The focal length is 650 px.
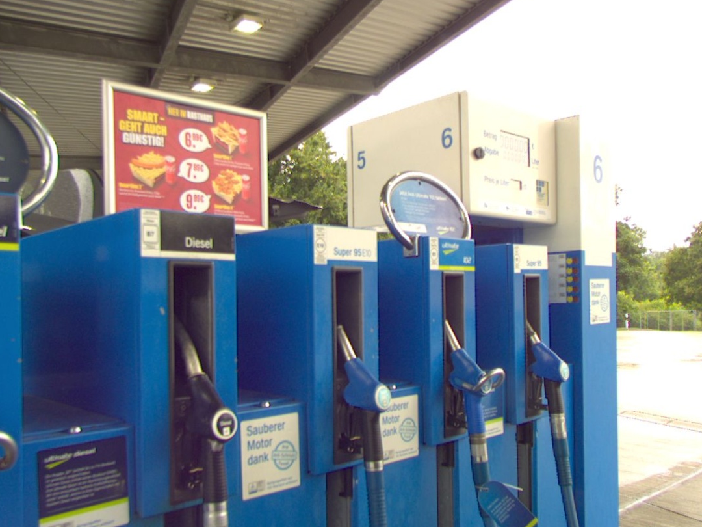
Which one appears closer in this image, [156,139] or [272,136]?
[156,139]

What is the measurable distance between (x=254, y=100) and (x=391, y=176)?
0.55m

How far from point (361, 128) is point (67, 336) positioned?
1.22 meters

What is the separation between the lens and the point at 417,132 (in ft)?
6.72

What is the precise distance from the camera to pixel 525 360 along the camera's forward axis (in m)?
10.4

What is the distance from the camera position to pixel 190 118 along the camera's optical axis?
1.40 m

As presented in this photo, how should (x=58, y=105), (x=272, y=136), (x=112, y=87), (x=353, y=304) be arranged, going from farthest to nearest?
(x=353, y=304) → (x=272, y=136) → (x=112, y=87) → (x=58, y=105)

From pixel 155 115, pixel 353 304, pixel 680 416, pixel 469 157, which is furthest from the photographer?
pixel 680 416

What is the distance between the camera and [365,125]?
228cm

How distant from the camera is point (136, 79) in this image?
4.79ft

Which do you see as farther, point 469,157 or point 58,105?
point 469,157

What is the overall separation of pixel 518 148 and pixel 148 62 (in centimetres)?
119

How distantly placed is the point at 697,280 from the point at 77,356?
195ft

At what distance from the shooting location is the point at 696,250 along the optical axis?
53178mm

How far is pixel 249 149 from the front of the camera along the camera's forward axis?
170 centimetres

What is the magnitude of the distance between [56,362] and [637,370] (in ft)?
48.3

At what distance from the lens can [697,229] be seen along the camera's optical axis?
5595 centimetres

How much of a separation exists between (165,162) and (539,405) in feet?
30.2

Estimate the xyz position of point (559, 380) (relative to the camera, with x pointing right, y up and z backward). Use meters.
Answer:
(3.98, -2.16, -12.46)

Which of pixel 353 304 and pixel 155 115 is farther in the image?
pixel 353 304

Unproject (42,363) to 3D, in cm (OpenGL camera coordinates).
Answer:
(-108, -34, -220)

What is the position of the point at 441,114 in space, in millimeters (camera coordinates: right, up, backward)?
(269, 429, -1981)

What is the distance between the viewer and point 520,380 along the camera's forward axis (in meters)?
10.4
